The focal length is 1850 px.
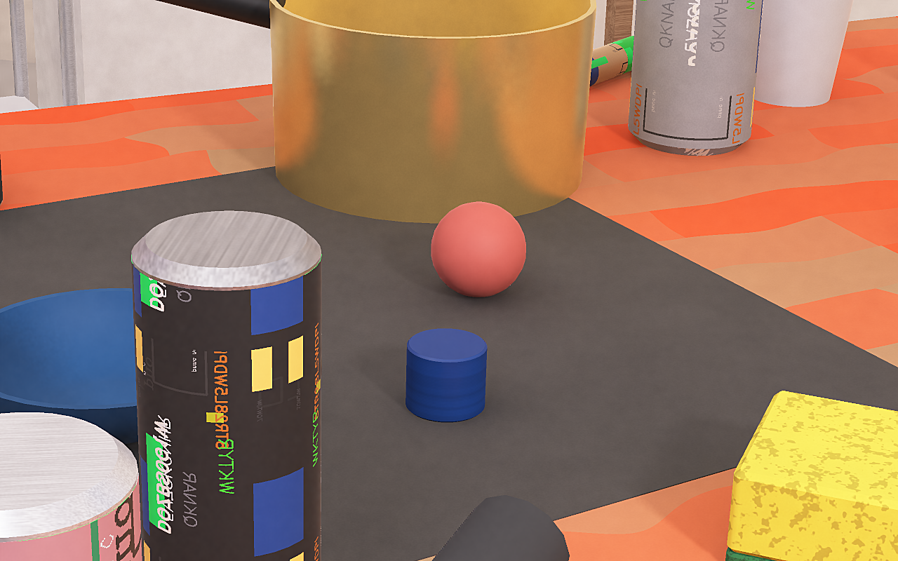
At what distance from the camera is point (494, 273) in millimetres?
810

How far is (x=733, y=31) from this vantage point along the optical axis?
39.51 inches

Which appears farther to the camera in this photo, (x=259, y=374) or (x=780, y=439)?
(x=780, y=439)

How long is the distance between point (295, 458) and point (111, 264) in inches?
13.98

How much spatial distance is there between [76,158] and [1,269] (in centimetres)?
16.5

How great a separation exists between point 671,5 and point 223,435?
0.558 m

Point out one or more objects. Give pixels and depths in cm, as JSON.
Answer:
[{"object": "ball", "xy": [478, 249], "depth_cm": 80.6}]

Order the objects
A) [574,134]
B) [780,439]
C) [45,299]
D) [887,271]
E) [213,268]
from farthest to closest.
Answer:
1. [574,134]
2. [887,271]
3. [45,299]
4. [780,439]
5. [213,268]

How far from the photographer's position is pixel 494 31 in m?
1.041

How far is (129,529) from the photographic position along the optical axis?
1.285 ft

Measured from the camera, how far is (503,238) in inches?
31.85

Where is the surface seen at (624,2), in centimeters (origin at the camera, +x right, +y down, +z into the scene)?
(29.1, -46.0, 305.3)

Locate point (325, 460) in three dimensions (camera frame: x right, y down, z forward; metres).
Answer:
(-0.045, 0.066, 0.682)

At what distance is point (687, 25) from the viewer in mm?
1000

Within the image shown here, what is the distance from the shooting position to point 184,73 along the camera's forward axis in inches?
88.14

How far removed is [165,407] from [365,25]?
0.556 m

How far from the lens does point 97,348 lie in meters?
0.743

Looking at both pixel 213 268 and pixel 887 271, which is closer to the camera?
pixel 213 268
